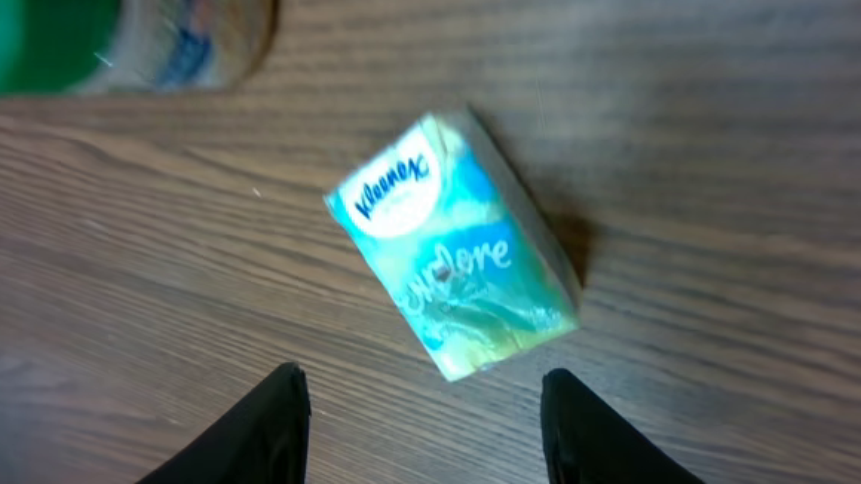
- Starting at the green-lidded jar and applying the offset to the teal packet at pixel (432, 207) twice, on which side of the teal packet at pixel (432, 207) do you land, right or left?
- right
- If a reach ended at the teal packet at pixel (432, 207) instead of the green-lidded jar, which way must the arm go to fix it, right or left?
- left
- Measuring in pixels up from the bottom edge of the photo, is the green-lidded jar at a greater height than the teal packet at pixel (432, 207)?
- yes
